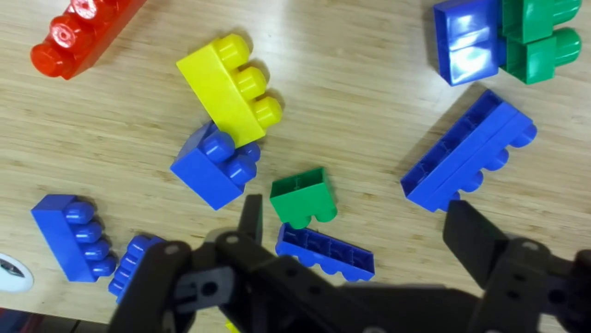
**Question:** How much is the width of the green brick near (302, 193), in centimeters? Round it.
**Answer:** about 7 cm

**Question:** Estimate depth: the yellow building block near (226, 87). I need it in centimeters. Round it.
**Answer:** about 30 cm

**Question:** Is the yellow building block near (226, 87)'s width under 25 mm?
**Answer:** no

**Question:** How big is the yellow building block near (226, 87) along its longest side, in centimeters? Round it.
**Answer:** about 9 cm

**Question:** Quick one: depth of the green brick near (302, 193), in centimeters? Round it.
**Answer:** about 35 cm

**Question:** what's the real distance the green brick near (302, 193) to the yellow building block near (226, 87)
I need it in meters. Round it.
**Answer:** about 0.13 m

